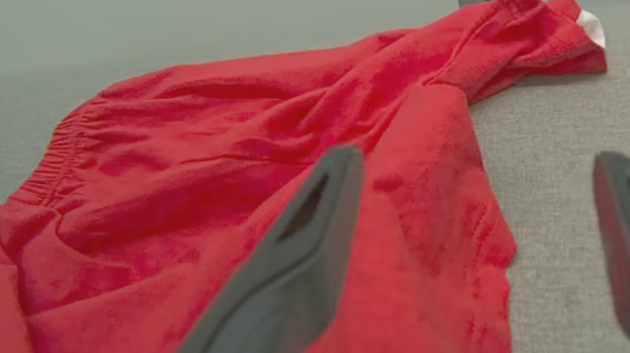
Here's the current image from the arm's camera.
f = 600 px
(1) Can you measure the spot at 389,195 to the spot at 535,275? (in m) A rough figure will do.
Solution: about 0.06 m
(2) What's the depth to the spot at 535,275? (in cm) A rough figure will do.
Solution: about 20 cm
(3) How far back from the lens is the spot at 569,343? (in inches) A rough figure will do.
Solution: about 7 in
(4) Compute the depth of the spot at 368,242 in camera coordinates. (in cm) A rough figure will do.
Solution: about 17 cm
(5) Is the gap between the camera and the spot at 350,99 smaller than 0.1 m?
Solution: no
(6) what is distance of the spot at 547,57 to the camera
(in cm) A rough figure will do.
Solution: about 28 cm
